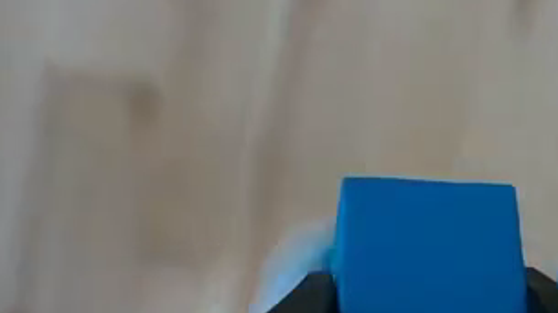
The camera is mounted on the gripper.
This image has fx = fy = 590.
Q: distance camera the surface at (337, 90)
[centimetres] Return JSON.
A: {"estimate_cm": 26.5}
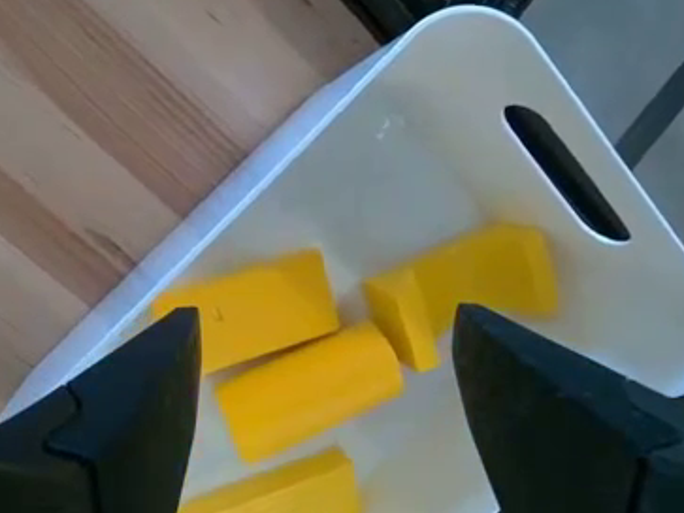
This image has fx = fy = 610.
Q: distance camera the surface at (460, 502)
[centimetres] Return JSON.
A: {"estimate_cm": 21.4}
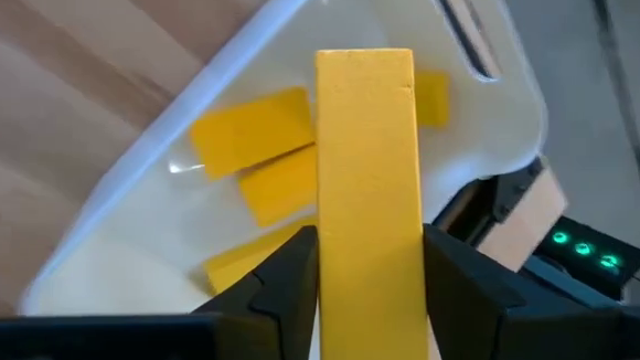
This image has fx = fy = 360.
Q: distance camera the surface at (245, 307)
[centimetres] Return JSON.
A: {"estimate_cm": 6.1}
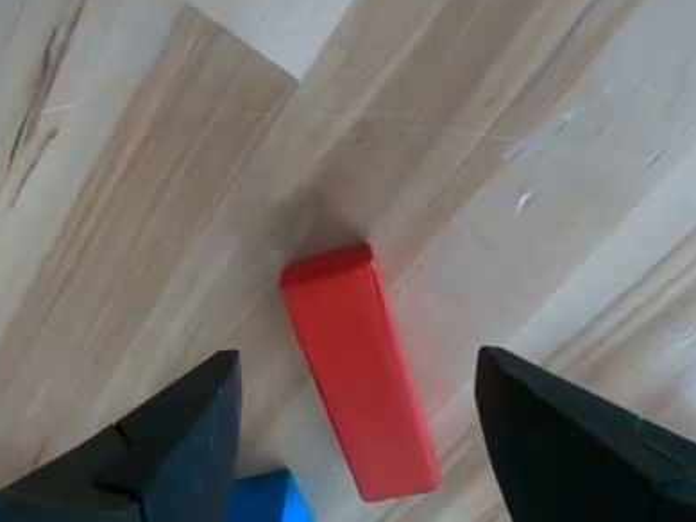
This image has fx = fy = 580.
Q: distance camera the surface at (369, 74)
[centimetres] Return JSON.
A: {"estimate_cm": 14.1}
